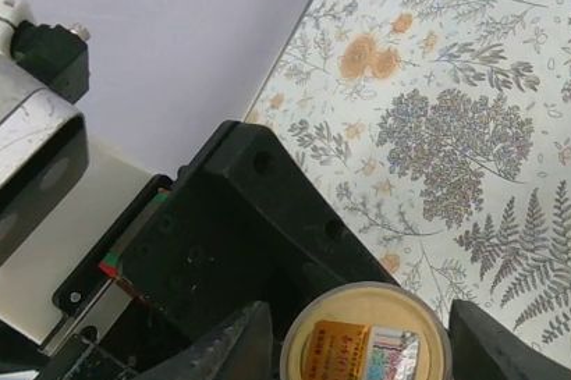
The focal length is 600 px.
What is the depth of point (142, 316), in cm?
18.0
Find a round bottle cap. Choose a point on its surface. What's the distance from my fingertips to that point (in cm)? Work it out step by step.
Where the fingertips would meet: pixel (358, 315), depth ≈ 14.9 cm
Round bottle cap: pixel (375, 304), depth ≈ 14.1 cm
Ahead = object depth − fingertip depth = 14.1 − 14.9 = -0.8 cm
Right of the fingertips ≈ 0.4 cm
Down from the fingertips ≈ -0.3 cm
Distance = √(ahead² + right² + down²) = √((-0.8)² + 0.4² + (-0.3)²) = 0.9 cm
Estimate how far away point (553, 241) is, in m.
0.388
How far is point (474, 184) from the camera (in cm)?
44.4
